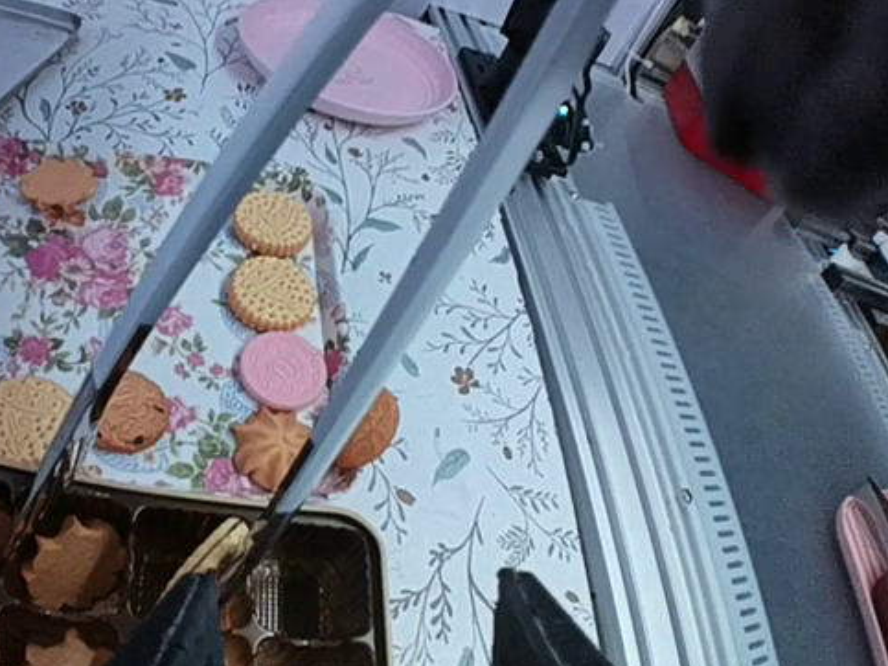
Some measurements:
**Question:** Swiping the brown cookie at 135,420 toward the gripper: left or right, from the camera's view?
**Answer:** Right

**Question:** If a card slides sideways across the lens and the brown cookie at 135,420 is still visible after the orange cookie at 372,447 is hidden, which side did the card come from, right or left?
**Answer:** Right

